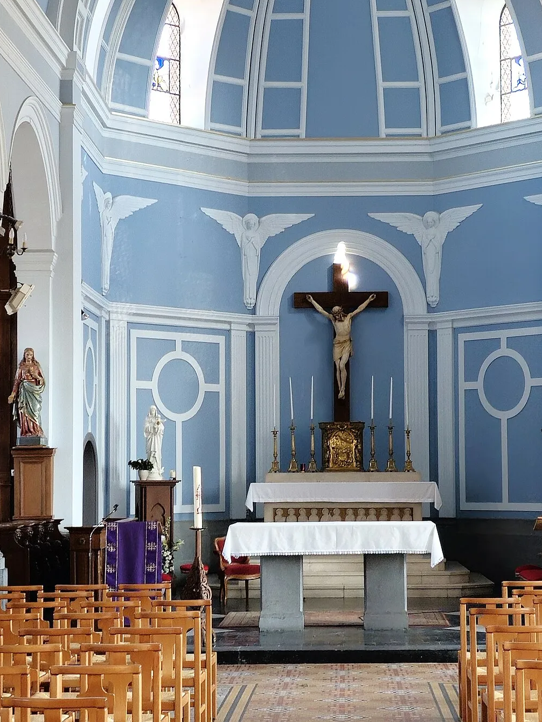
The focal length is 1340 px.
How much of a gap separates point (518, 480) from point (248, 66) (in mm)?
8104

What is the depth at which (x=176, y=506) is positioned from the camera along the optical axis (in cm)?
2061

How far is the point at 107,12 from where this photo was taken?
1956cm

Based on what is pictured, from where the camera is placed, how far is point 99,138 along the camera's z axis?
20003 millimetres

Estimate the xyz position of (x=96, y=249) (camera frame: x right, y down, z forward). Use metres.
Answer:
(-2.55, -1.63, 19.88)

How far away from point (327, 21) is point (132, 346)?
634 centimetres

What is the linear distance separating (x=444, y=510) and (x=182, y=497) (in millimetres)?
4158

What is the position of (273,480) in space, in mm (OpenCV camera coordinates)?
(49, 1834, 20600)

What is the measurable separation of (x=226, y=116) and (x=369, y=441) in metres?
5.84

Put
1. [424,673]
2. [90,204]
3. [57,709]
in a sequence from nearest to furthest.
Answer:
1. [57,709]
2. [424,673]
3. [90,204]

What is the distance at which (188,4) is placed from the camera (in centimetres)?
2185

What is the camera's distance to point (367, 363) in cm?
2210

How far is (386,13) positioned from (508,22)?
2.05m

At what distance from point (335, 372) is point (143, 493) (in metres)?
5.01

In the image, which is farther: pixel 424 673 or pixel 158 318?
pixel 158 318

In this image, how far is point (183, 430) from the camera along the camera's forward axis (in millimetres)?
21291

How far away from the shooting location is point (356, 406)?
22.0 metres

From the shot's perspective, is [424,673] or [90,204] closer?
[424,673]

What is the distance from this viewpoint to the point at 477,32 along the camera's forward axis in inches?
853

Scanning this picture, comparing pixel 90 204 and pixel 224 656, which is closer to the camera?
pixel 224 656

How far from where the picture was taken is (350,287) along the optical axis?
22.1 metres

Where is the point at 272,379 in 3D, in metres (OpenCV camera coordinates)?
(0.03, 0.31, 22.06)

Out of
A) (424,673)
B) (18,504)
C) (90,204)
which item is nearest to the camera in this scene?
(424,673)
